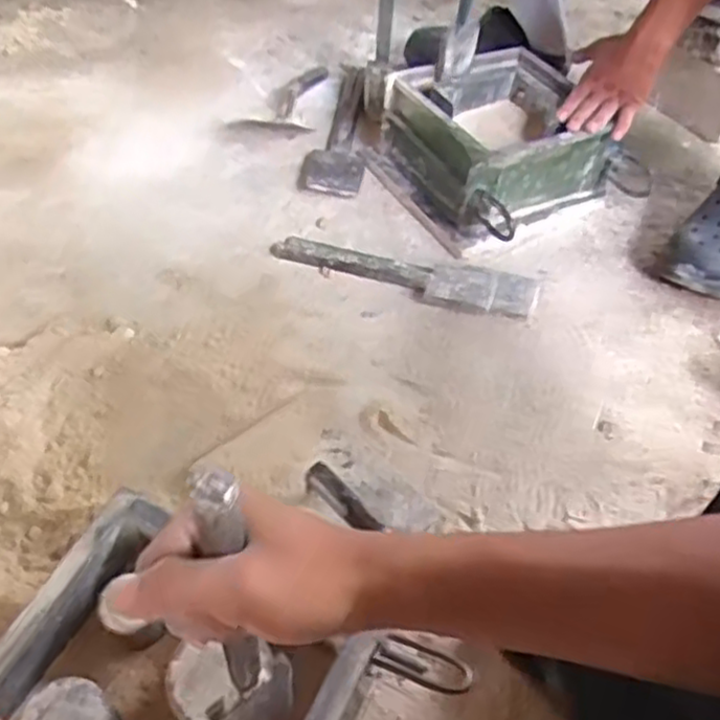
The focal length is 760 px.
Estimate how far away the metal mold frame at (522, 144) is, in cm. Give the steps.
Edge pixels: (368, 169), (648, 169)
True span across the view ≈ 37.6 cm
Span in the image = 648 − 368 = 280 px
Depth = focal length × true span ÷ span in the image = 760 × 37.6 ÷ 280 = 102.1 cm
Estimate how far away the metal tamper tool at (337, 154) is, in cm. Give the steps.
Edge pixels: (360, 68), (328, 194)
True span across the view ≈ 19.4 cm
Span in the image = √((360 − 328)² + (194 − 68)²) = 130 px
Depth = focal length × true span ÷ span in the image = 760 × 19.4 ÷ 130 = 113.4 cm
